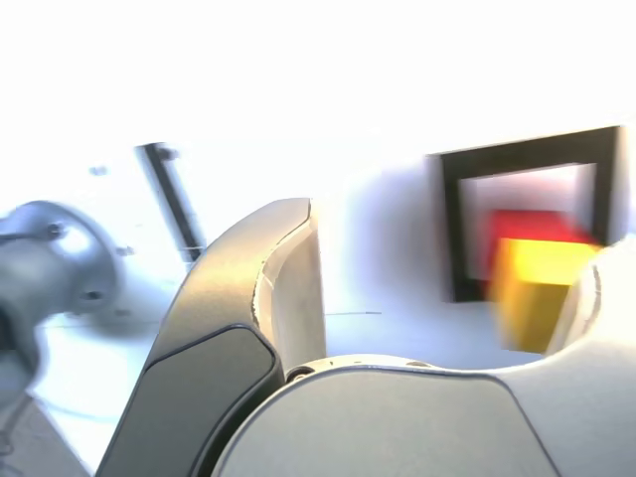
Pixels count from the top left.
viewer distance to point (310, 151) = 241 millimetres
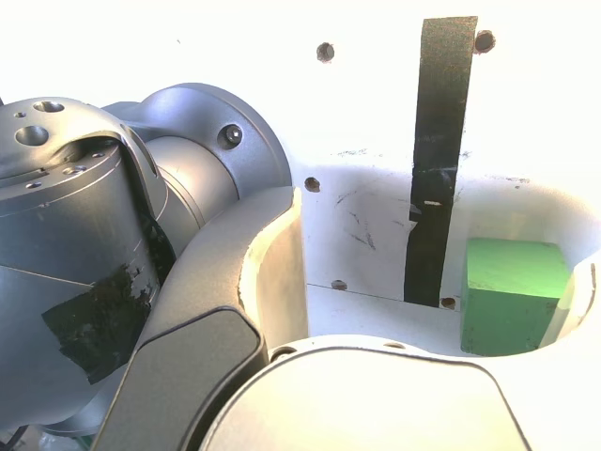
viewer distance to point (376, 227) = 204 millimetres
